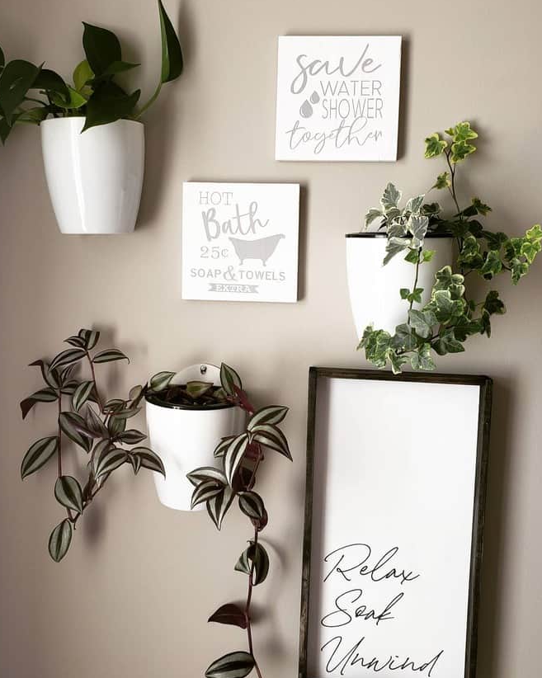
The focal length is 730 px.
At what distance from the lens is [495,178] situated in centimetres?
119

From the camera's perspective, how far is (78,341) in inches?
47.8

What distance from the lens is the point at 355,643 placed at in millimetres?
1249

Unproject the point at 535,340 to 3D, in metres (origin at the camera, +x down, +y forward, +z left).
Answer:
(0.00, 1.21, -0.43)

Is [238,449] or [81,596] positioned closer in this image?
[238,449]

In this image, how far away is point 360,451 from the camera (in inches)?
48.4

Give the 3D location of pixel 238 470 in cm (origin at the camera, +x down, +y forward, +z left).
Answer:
(20, 111, 5)

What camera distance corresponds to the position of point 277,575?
1.28 m

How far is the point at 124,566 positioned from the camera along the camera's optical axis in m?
1.30

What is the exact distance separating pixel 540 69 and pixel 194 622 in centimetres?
110

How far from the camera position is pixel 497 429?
48.3 inches

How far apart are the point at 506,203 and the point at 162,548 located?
0.83 m

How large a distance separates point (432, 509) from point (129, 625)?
1.90 ft

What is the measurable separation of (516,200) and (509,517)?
0.53m

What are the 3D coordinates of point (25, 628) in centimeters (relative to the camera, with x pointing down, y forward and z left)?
(53, 133, 45)

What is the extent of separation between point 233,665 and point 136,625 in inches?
8.7

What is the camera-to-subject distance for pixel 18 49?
1.24 m

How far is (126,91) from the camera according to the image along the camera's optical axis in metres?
1.22

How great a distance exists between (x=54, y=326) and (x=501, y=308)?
2.47 feet
